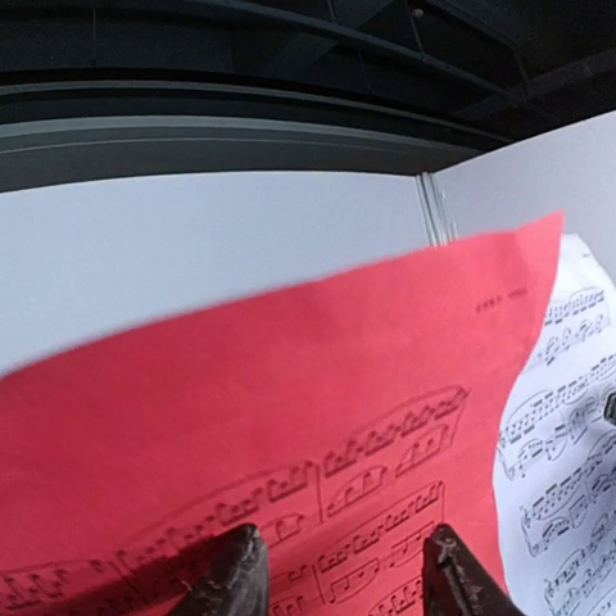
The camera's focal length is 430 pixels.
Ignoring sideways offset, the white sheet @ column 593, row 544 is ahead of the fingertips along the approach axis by 6.7 centimeters.
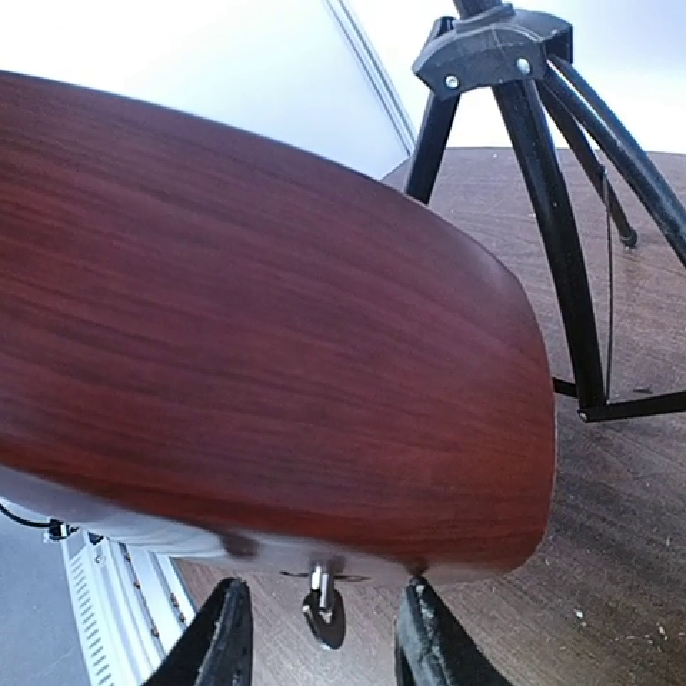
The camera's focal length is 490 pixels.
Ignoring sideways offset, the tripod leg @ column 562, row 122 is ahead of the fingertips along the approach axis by 20.1 centimeters.
